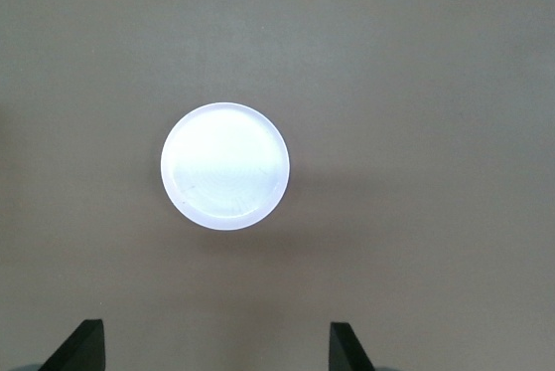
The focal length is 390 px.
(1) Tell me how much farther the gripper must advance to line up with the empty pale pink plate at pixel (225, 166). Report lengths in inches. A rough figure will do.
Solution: Around 16 in to go.
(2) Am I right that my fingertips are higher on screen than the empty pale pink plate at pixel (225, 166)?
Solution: No.
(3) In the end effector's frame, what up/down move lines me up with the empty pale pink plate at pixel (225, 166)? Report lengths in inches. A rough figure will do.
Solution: It's 2 in up in the gripper's frame.
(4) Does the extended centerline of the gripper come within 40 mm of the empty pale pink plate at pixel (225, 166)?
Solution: no
